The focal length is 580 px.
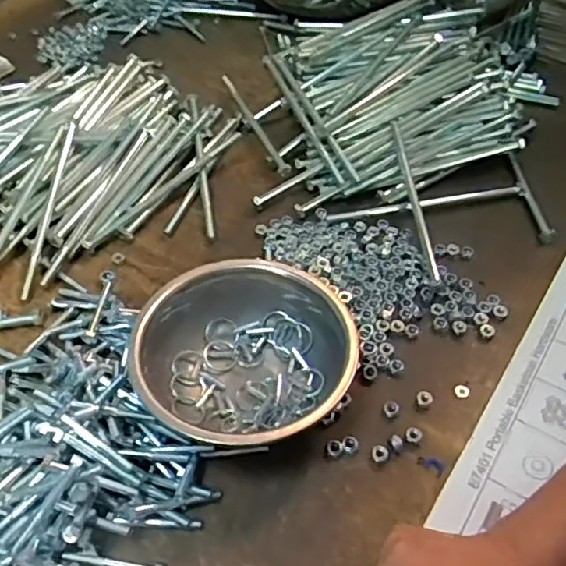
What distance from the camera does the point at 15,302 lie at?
58.9cm

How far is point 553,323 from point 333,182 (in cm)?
28.0

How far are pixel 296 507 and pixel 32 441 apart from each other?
20.8 centimetres

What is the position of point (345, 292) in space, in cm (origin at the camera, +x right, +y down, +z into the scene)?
(6.1, 1.0, 56.7)

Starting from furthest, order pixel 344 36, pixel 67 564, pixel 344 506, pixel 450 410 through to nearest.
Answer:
pixel 344 36 → pixel 450 410 → pixel 344 506 → pixel 67 564

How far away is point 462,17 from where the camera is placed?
83.2 centimetres

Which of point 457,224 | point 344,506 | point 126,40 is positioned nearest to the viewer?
point 344,506

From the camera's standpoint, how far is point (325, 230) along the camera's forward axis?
63.3 cm

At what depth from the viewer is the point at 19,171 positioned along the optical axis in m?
0.673

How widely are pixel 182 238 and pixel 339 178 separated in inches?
7.59

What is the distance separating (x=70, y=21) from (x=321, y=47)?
0.484m

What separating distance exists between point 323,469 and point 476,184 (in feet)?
1.277

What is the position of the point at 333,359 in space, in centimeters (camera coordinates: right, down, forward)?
(4.3, 6.6, 50.1)

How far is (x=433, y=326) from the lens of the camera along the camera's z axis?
21.64 inches

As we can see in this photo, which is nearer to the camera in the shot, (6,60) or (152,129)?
(152,129)

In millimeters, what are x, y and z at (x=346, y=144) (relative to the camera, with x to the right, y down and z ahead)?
(77, -169, 707)

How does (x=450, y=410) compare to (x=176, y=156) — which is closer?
(x=450, y=410)

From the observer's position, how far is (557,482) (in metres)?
0.397

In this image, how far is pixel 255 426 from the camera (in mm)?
464

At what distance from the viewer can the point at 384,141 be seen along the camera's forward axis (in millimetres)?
693

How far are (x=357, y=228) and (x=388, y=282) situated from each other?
85mm

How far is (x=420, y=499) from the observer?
1.466ft

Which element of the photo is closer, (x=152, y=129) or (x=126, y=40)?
(x=152, y=129)
